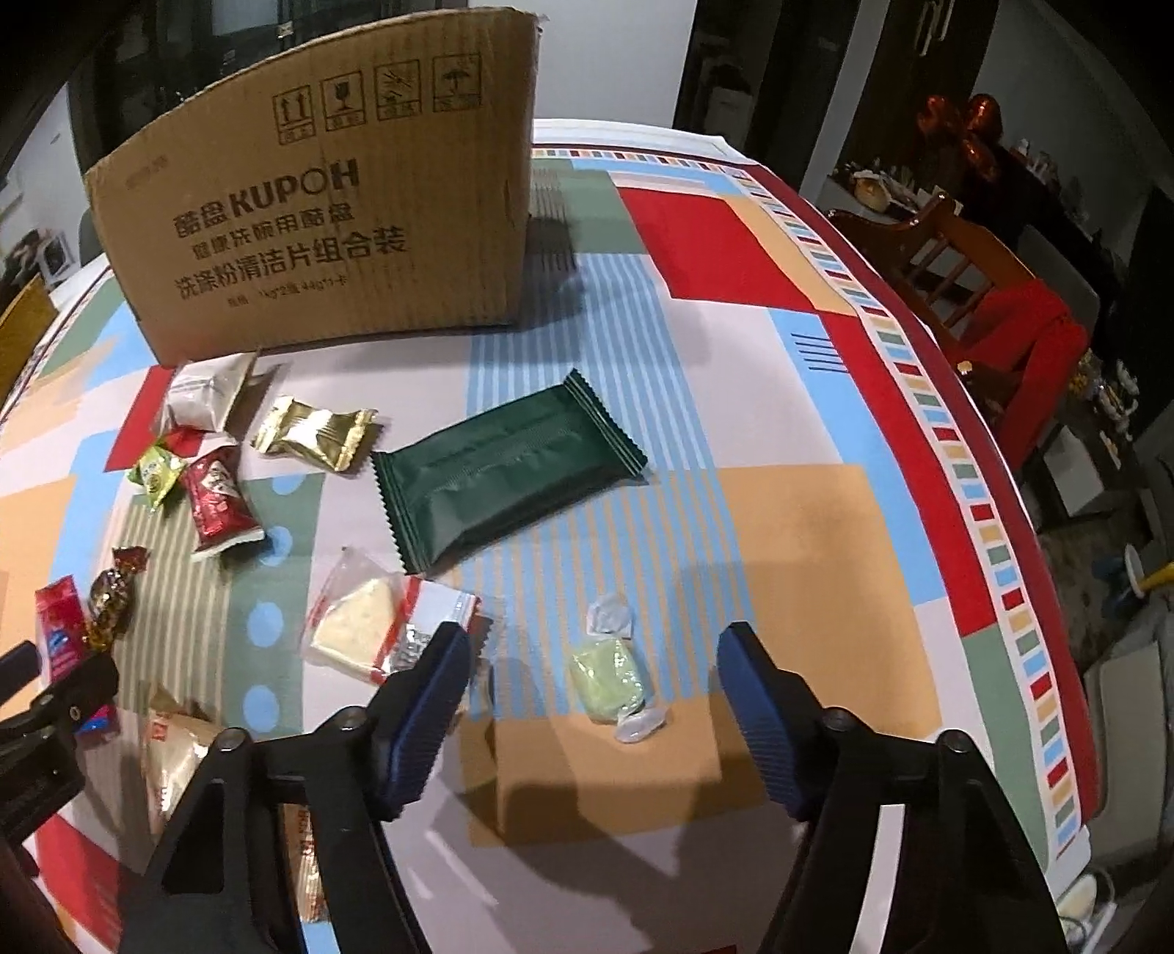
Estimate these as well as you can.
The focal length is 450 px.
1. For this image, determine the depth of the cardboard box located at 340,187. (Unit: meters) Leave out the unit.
0.123
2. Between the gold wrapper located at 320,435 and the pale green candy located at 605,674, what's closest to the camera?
pale green candy
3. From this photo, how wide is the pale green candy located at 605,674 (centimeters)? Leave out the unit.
2.0
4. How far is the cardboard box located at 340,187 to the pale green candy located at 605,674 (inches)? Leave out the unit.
8.0
